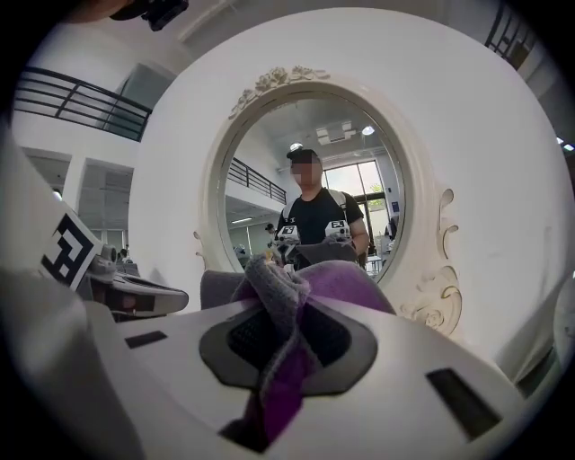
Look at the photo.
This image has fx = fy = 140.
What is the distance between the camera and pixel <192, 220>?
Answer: 375 millimetres
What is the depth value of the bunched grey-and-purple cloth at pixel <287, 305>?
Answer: 84 millimetres
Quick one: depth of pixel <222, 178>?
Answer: 375 millimetres
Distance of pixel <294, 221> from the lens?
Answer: 789 millimetres
